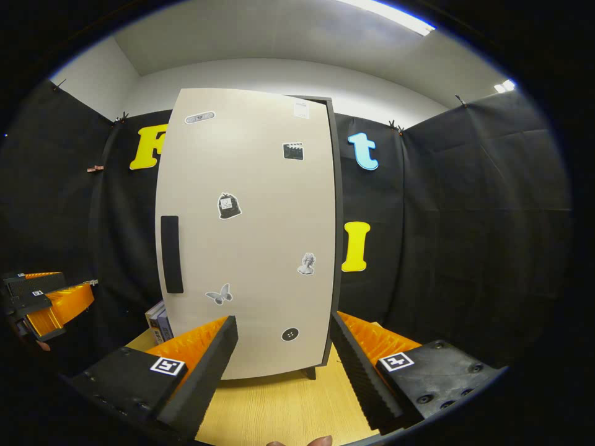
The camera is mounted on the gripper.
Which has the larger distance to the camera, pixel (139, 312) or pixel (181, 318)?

Pixel (139, 312)

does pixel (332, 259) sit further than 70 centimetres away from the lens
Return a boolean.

False

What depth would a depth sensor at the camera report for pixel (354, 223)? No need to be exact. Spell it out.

One hundred one centimetres

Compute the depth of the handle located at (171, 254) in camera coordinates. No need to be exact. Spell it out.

Twenty-four centimetres

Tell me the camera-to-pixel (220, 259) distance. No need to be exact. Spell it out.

Twenty-eight centimetres

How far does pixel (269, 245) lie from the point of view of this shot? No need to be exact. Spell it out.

Thirty-two centimetres

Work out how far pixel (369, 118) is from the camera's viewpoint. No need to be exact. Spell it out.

Ninety-nine centimetres

